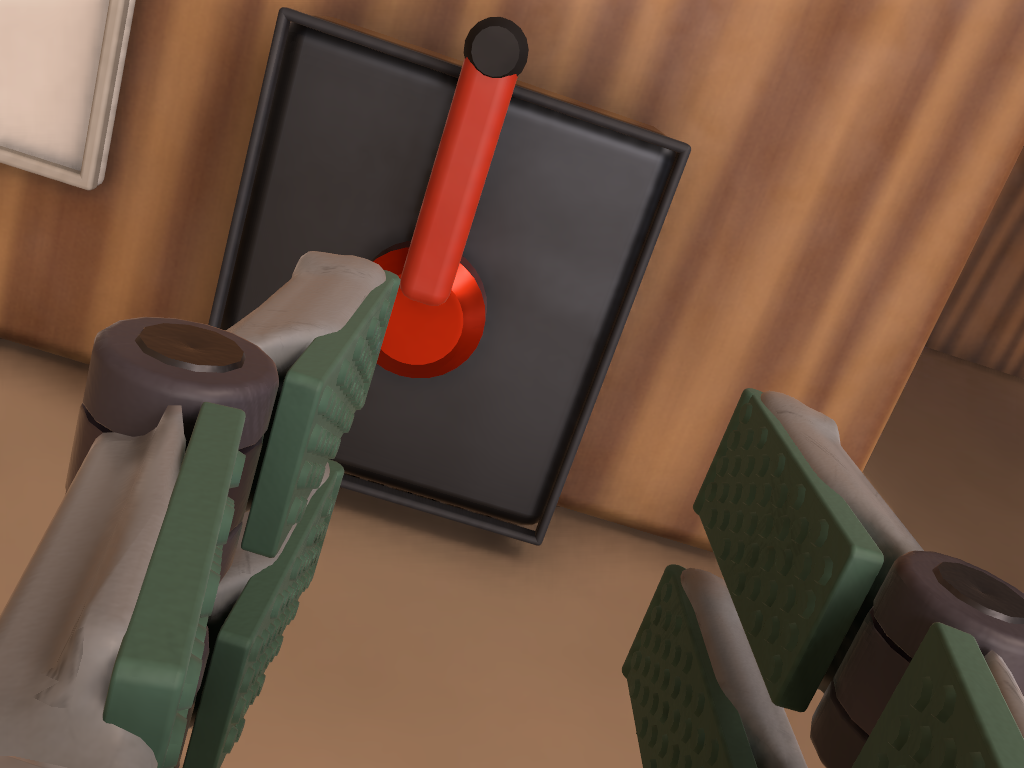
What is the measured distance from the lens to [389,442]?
416 millimetres

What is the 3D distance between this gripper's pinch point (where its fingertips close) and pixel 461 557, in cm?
29.3

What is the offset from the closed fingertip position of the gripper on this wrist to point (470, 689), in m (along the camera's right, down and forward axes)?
(-0.015, 0.085, 0.208)

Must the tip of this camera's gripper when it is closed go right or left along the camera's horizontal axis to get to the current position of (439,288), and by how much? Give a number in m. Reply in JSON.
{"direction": "left", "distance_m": 0.027}

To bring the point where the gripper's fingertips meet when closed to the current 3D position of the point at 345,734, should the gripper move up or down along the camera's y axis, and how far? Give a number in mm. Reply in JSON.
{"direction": "down", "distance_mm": 87}

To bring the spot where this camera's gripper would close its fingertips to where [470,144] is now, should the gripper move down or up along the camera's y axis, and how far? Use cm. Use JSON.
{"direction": "up", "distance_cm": 10.3}

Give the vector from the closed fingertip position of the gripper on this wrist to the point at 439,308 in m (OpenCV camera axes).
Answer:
(-0.028, -0.049, 0.234)

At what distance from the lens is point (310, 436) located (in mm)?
93

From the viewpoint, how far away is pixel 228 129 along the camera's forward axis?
1.382 feet

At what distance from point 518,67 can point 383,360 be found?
0.393 feet

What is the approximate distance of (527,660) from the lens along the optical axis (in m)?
0.361

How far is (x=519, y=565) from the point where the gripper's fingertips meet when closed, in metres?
0.302

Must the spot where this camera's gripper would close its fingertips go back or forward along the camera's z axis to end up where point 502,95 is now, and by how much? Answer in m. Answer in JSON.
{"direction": "forward", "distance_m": 0.201}

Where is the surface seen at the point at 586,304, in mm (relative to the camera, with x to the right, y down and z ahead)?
(30, -32, 393)

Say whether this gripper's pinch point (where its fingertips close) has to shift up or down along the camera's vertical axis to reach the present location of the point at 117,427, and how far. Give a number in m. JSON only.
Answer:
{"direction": "up", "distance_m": 0.017}

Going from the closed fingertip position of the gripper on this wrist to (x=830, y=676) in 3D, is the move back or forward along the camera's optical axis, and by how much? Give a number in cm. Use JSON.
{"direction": "back", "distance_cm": 2.2}

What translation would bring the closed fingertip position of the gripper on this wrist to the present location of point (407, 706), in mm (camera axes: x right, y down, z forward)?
(-35, 85, 190)

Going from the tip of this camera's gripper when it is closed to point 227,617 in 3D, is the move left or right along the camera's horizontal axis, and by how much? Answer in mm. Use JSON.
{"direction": "left", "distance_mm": 31}

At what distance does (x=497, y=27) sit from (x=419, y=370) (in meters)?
0.128

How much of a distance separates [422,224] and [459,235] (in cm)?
1.4
